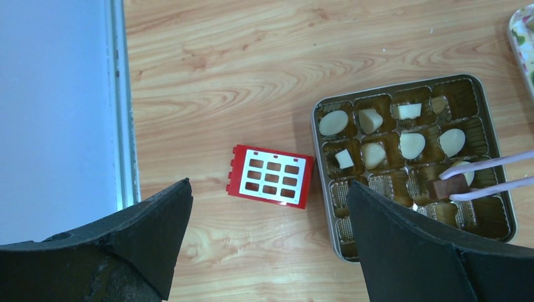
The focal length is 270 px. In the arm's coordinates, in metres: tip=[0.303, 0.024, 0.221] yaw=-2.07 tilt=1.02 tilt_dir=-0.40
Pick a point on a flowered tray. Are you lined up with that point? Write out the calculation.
Flowered tray: at (519, 34)
Where the gripper would land if lowered vertically: (292, 186)
Offset right in the image ≈ 0.278 m
Offset up in the image ≈ 0.192 m
Image right, in the arm's axes = (cos(yaw), sin(yaw)) = (cos(-2.07), sin(-2.07)) = (-0.479, -0.878)
Image up, in the arm's axes = (-sin(yaw), cos(yaw)) = (0.878, -0.479)
Move = offset right × image right + offset up × image up = 0.278 × (-0.479, -0.878) + 0.192 × (0.878, -0.479) = (0.035, -0.336) m
New position = tip + move = (0.303, 0.024) + (0.035, -0.336) = (0.338, -0.312) m
Length of the move = √(0.035² + (-0.336)²) = 0.338 m
Lined up (within 0.02 m)? 0.338 ≥ 0.02, so no
